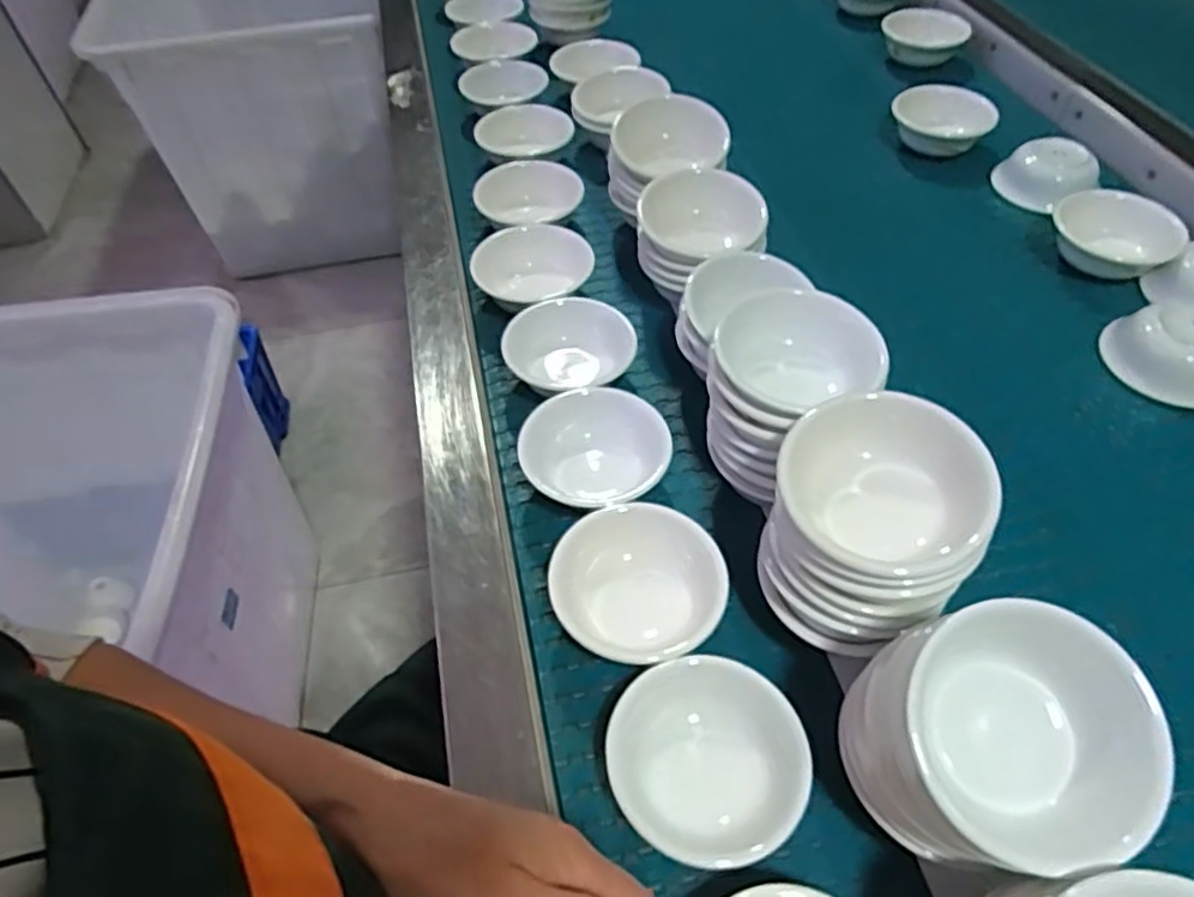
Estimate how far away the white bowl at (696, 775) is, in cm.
42.8
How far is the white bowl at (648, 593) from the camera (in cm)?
49.7
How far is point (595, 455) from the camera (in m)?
0.540
